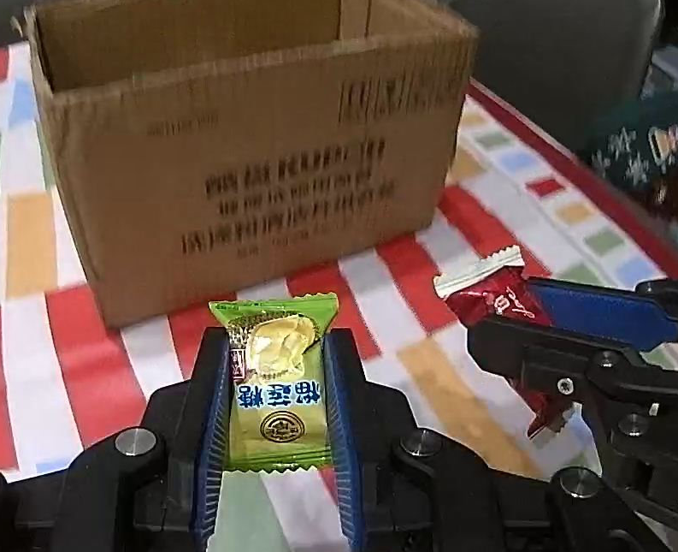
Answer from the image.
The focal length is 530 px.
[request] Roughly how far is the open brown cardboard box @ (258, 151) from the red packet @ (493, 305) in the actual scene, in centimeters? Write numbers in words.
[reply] fourteen centimetres
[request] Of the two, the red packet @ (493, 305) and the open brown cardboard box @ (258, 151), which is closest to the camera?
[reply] the red packet
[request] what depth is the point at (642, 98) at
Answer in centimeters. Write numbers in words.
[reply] sixty-four centimetres
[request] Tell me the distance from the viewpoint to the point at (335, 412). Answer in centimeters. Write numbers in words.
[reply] ten centimetres
